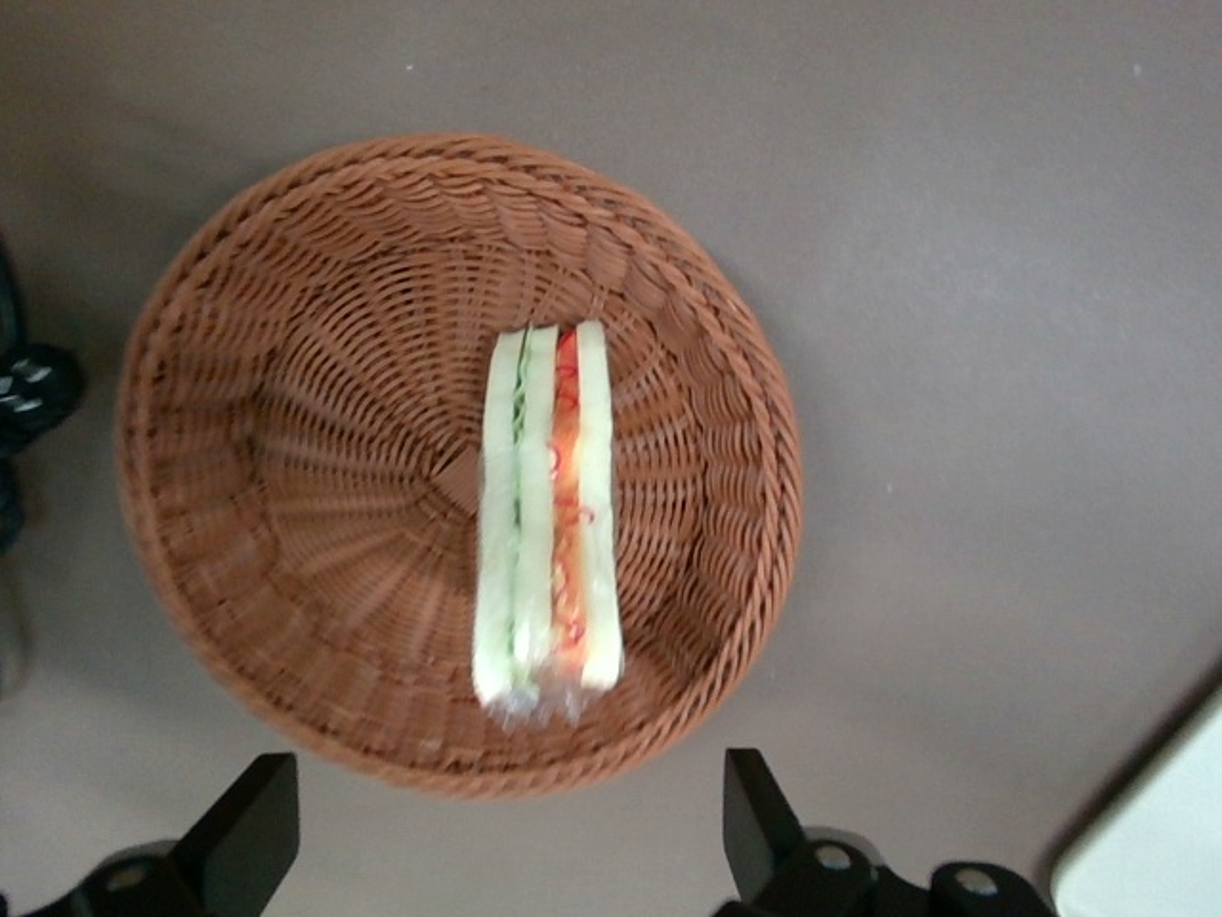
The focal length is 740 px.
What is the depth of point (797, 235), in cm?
32.1
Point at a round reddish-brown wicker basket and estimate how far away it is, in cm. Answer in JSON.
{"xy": [308, 371], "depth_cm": 33.5}
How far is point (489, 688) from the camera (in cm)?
24.4
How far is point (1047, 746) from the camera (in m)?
0.385
